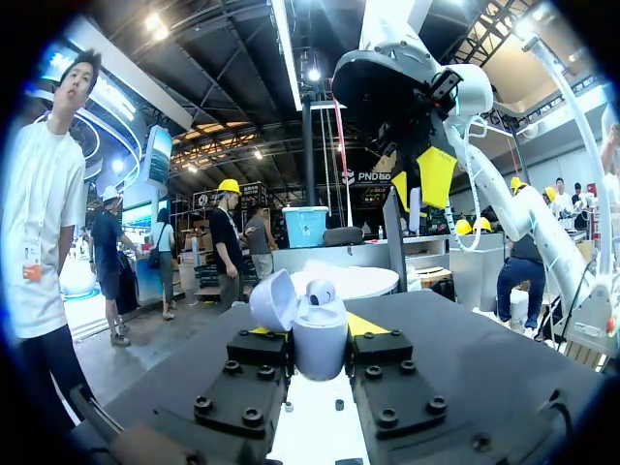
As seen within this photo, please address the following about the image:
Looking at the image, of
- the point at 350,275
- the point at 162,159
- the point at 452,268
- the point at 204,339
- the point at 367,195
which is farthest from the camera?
the point at 367,195

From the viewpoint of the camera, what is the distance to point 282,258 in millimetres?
1414

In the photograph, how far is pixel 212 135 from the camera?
468.0 centimetres

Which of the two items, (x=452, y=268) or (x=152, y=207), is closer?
(x=452, y=268)

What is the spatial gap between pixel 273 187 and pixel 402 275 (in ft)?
18.19

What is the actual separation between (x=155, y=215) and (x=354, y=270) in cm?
350.6

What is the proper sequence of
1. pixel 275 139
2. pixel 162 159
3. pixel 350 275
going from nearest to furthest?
pixel 350 275 → pixel 162 159 → pixel 275 139

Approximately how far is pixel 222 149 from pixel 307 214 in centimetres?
497.5

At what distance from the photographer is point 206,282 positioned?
119.21 inches

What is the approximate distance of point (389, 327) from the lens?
1.302 feet

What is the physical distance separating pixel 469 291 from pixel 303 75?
361.3 cm

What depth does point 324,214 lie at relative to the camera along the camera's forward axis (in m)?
1.59

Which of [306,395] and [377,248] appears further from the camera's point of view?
[377,248]

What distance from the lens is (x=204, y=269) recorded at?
3020 millimetres

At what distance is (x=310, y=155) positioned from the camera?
2.77m

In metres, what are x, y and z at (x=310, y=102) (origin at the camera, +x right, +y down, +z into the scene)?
(-0.145, -2.208, 2.814)

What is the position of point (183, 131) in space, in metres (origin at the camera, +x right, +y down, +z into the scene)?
(-2.690, -2.099, 2.979)

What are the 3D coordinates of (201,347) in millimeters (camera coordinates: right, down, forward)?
(-242, 228, 325)

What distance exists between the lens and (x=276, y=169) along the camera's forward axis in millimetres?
5822

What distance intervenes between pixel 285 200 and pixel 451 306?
579.9cm

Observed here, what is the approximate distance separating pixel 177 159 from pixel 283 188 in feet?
11.94

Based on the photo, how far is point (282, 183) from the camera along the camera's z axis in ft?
19.51

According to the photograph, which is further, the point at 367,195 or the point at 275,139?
the point at 367,195
